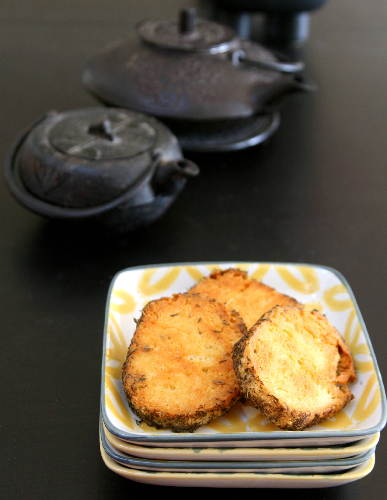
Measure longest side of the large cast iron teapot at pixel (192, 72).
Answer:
17 centimetres
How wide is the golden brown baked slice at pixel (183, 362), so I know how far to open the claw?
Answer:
5 centimetres
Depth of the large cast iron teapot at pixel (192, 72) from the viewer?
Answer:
57 centimetres
